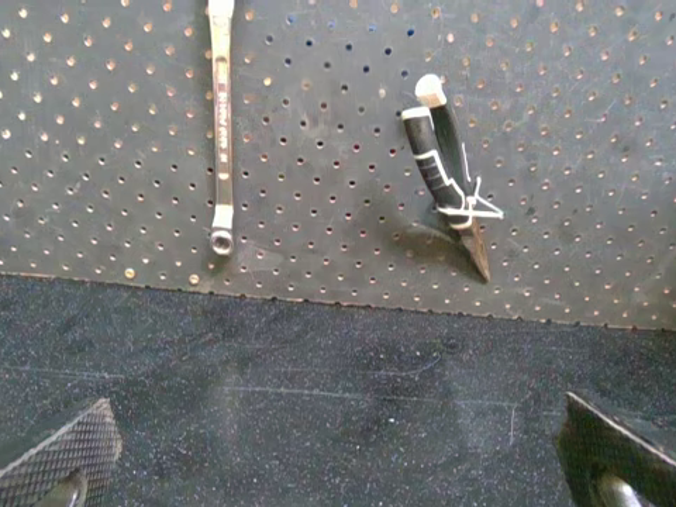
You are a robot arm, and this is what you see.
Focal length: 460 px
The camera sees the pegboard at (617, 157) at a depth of 0.332 m.
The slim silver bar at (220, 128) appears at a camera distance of 0.307 m.
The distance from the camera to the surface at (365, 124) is 0.316 m.
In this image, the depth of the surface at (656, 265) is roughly 0.372 m.
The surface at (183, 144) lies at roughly 0.320 m from the camera.
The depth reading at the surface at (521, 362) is 0.343 m.
